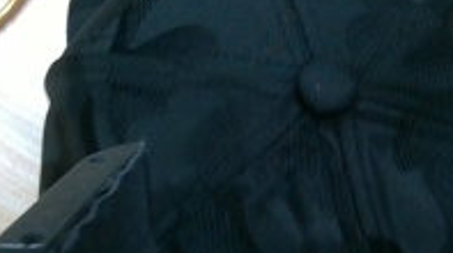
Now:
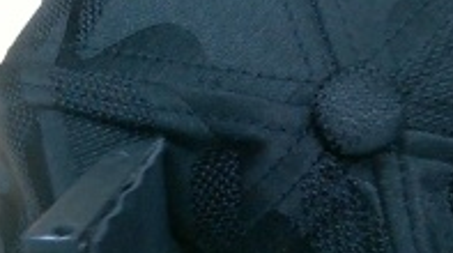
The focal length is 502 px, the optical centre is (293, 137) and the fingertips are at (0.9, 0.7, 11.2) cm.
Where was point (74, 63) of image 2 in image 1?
[123, 51]
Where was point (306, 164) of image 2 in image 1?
[290, 120]
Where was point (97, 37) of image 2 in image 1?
[141, 34]
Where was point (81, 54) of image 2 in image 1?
[128, 45]
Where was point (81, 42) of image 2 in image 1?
[129, 37]
